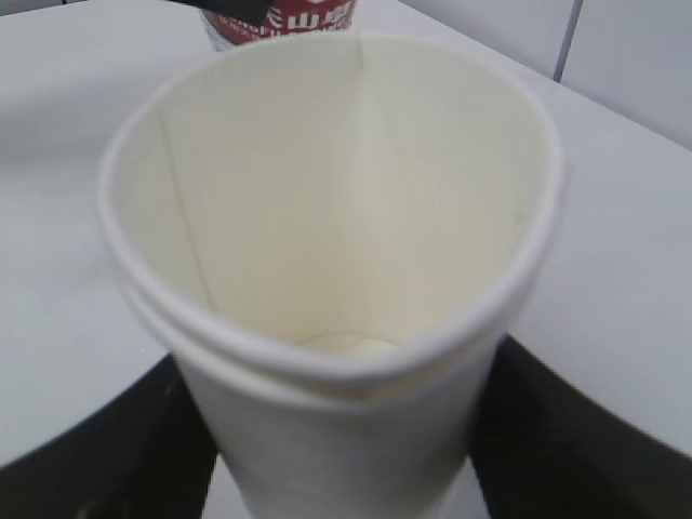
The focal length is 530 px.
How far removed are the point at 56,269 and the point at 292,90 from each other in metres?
0.229

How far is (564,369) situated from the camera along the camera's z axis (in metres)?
0.223

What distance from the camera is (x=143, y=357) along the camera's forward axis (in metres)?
0.236

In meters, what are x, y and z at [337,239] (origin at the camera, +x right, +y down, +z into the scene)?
(-0.003, 0.000, 0.132)

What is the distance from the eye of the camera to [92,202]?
12.70 inches

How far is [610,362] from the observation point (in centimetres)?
22.5

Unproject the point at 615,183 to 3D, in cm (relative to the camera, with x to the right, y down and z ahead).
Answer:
(16.0, -3.4, 32.1)

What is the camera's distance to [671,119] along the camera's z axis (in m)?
0.360

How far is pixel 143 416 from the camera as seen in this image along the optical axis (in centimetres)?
7.9

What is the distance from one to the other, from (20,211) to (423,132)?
29.8cm

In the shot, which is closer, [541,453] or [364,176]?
[541,453]

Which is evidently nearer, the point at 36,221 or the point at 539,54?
the point at 36,221

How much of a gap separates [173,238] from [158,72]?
41.8 centimetres

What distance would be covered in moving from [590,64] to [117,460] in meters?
0.420

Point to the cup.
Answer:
(335,270)

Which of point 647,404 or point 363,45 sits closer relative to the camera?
point 363,45

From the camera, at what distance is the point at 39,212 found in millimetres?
318

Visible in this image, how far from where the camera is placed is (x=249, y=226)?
0.380 feet
